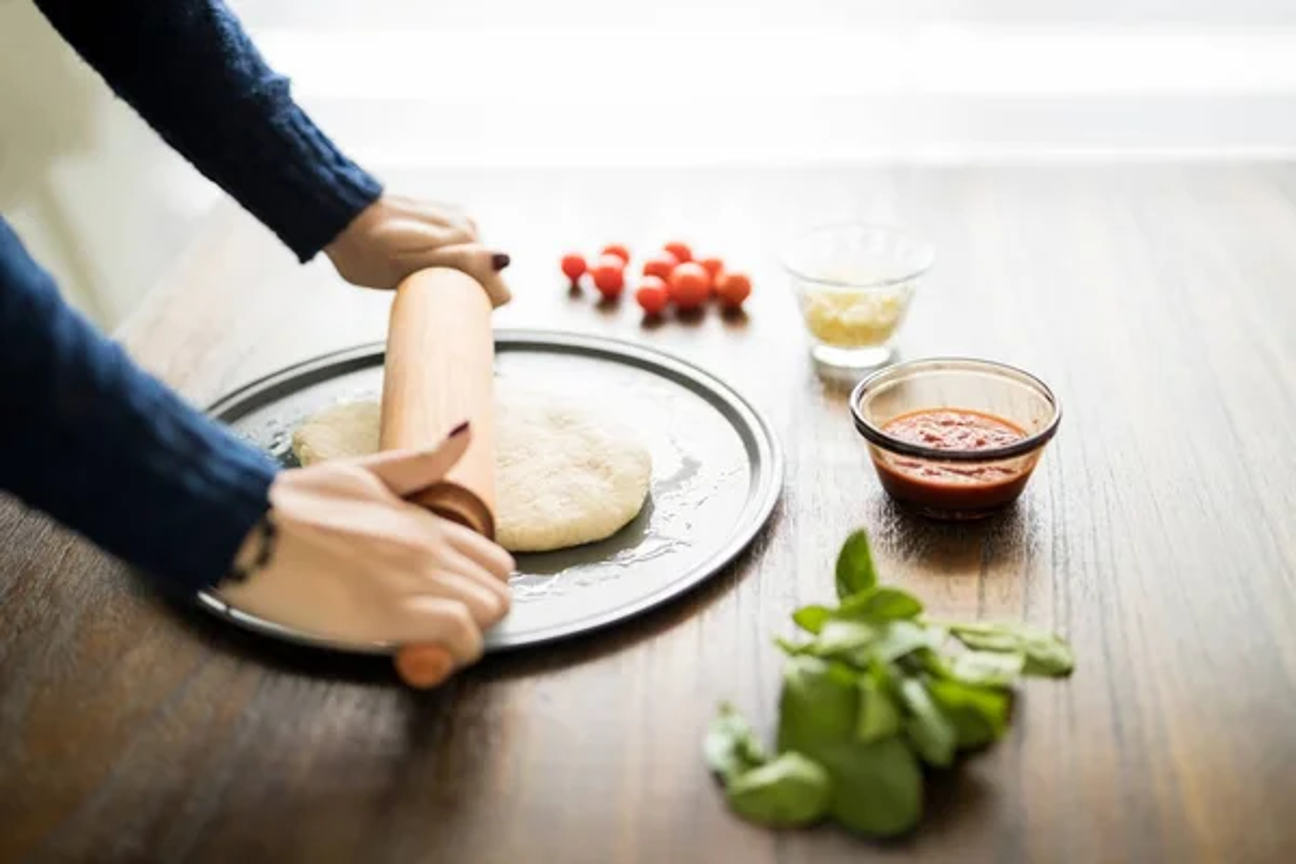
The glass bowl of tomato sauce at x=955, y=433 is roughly 0.105m across.
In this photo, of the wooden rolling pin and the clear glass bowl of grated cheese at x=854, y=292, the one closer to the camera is the wooden rolling pin.
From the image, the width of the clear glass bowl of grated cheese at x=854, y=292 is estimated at 0.094m.
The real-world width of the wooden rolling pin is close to 0.057m.
